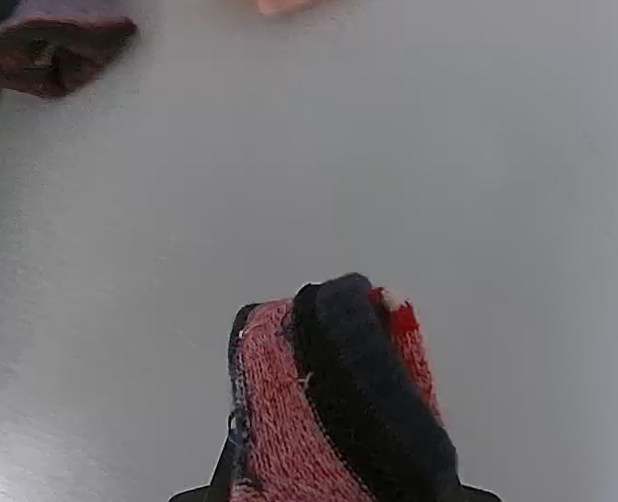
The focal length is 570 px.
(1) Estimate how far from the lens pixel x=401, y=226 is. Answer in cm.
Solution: 23.1 cm from the camera.
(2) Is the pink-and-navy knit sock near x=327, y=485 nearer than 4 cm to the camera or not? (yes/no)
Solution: no
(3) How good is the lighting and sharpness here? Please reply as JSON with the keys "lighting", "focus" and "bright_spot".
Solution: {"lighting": "fairly dim and muted", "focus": "somewhat soft, with the top left corner blurrier than the bottom centre", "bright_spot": "a pale glare in the bottom left corner"}
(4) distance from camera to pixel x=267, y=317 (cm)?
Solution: It's 9.6 cm away.
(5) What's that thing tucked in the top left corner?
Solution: It's a crumpled piece of fabric, purplish with a dark reddish opening, possibly a sock.
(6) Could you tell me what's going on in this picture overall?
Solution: A plain grey surface fills most of the view, with a knitted, sock-like item in pinkish red and dark navy or black close to the camera at the bottom, where dark gripper parts peek in. Another piece of fabric lies in the top left corner, and a bit of something peach-coloured shows at the top edge.
